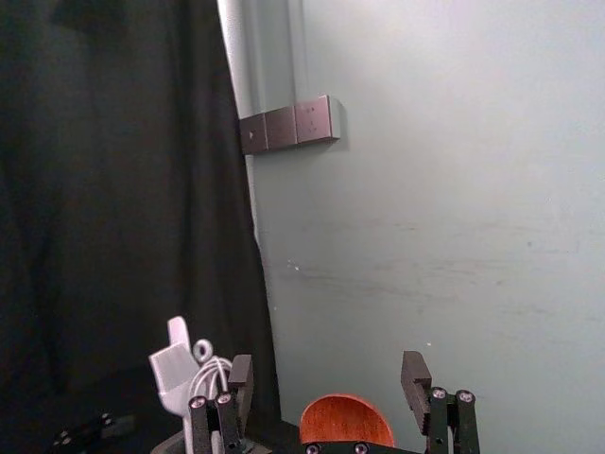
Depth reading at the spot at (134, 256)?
The camera is 815 millimeters from the spot at (134, 256).

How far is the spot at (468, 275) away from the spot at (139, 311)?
About 695 millimeters apart.

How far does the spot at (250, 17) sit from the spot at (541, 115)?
Around 666 millimeters.

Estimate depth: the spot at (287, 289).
Depth: 951 millimeters.

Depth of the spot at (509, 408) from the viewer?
The camera is 670 millimeters from the spot at (509, 408).

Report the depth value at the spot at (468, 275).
Maybe 684 millimeters.

